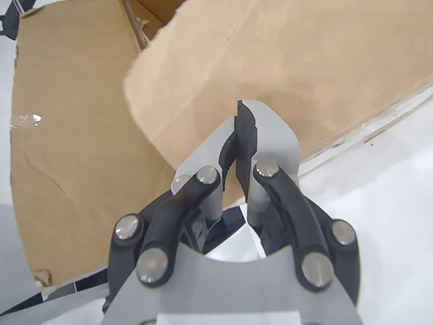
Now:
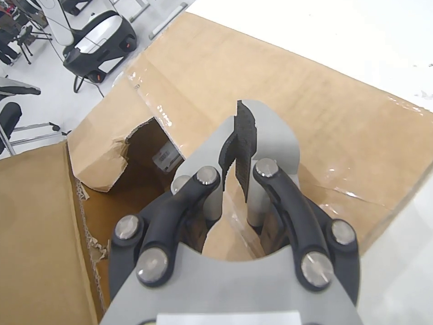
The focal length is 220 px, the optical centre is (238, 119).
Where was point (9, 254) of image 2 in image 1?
[88, 75]
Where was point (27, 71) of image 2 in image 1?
out of view
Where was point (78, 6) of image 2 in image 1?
out of view
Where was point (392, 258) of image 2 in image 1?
[409, 141]
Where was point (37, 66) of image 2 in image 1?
out of view
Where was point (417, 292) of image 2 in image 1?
[423, 169]
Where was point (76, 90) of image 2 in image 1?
out of view
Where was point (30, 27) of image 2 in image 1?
out of view
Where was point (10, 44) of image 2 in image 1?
out of view
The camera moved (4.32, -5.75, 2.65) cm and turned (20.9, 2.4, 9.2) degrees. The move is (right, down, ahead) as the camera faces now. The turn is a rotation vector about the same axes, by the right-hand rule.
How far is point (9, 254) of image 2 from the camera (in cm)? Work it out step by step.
Match in image 1: (88, 75)
Lens distortion: too large to triangulate
Depth ≈ 17.1 cm
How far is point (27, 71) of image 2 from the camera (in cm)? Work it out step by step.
Match in image 1: out of view, so can't triangulate
Depth ≈ 331.3 cm
